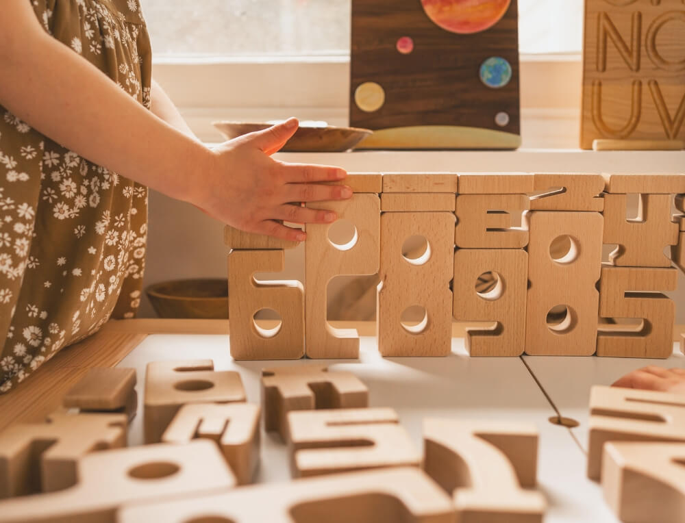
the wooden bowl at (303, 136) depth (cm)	110.7
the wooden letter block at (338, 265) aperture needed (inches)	2.5
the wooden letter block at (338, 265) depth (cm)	91.9
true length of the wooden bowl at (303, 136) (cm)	18.0
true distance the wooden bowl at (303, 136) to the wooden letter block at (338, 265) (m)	0.240
